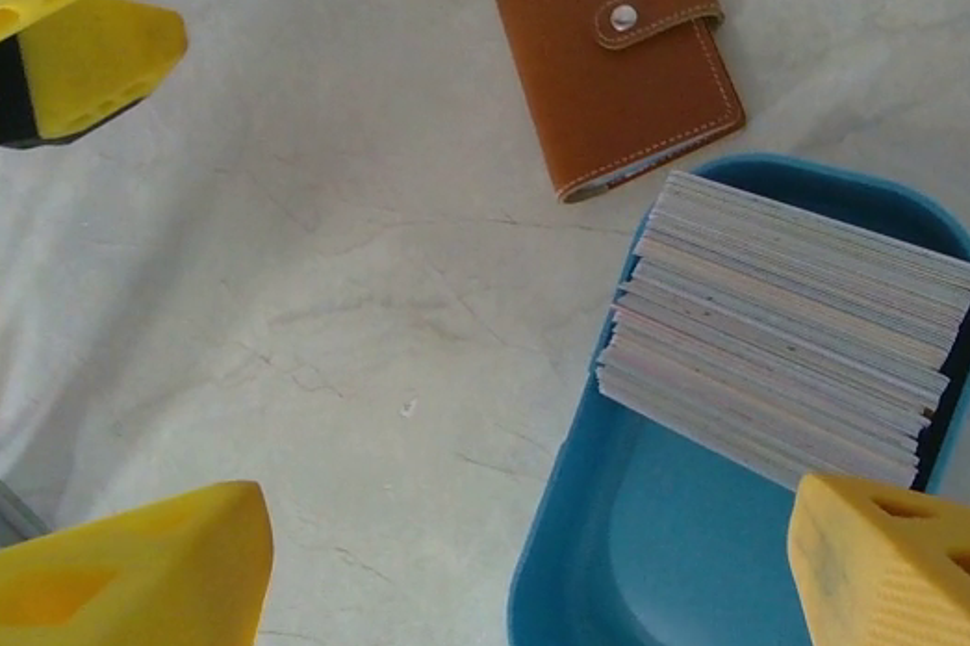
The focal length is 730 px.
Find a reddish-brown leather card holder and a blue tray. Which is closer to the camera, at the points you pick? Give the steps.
Reddish-brown leather card holder: at (609, 23), depth: about 27.4 cm
Blue tray: at (655, 580), depth: about 24.8 cm
Depths: 24.8 < 27.4
Closer to the camera: blue tray
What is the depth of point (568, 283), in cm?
29.1
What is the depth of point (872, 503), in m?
0.080
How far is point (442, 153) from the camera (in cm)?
33.1
